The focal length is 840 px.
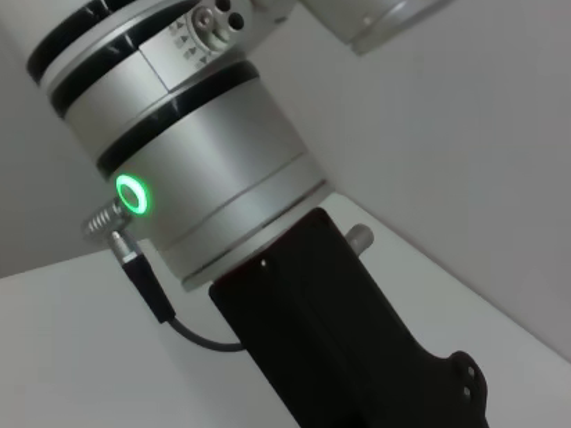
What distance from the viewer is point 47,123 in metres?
0.94

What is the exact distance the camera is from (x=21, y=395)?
23.69 inches

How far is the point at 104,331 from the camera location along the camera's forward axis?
663mm

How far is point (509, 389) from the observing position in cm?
56.2

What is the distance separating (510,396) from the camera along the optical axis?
21.87 inches

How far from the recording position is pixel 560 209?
0.52 metres

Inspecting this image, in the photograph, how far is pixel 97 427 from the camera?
56.5 cm

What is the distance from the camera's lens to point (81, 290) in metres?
0.72

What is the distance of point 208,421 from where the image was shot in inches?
22.18
